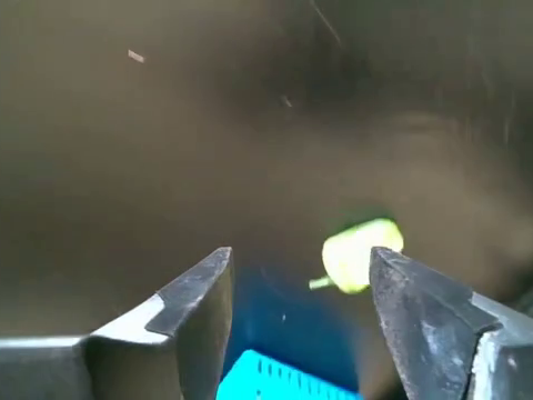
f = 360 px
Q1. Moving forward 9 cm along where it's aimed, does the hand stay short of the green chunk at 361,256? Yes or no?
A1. no

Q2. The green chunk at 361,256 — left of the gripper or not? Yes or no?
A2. no

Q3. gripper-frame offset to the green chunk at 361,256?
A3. right 3.3 cm; down 3.5 cm; forward 6.6 cm

